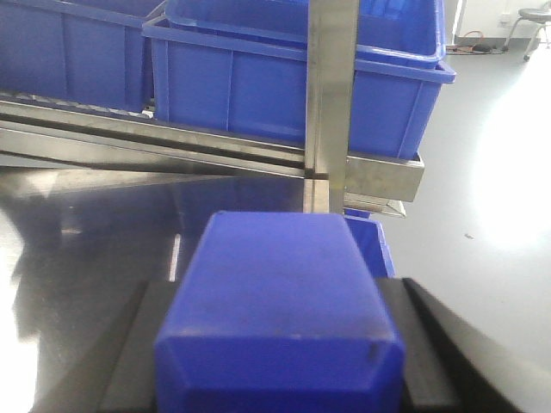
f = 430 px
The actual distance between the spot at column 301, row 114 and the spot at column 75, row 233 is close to thirty-eight centimetres.
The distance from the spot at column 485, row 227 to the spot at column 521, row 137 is one hundred twenty-two centimetres.
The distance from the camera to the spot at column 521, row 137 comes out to two hundred seventy-nine centimetres.
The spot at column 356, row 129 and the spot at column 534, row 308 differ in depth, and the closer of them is the spot at column 356, row 129.
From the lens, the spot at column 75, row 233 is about fifty-three centimetres away.
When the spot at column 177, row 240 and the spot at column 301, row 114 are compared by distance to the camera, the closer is the spot at column 177, row 240.
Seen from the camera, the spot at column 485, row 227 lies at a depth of one hundred ninety centimetres.
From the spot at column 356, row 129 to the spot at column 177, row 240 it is thirty-five centimetres.
